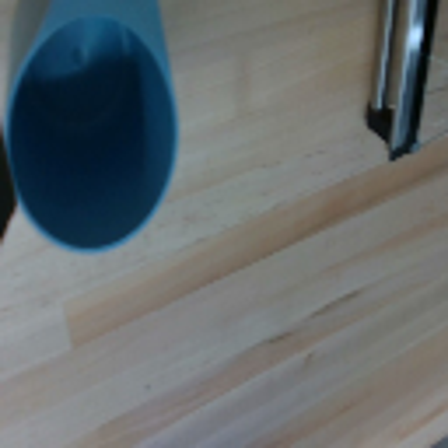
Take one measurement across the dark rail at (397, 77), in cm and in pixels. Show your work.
True size: about 4.3 cm
Edge pixels: (371, 75), (424, 81)
Size in the image = sqrt((424 - 371)^2 + (81 - 75)^2) = 53 px
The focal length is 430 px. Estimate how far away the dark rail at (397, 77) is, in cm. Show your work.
Distance from the camera = focal length * true size / size in the image = 430 * 4.3 / 53 = 34.9 cm
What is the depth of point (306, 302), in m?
0.444
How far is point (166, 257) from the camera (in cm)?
35.9
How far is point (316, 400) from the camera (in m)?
0.508
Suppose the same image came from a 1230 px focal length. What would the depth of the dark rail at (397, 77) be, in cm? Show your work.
Distance from the camera = focal length * true size / size in the image = 1230 * 4.3 / 53 = 99.8 cm
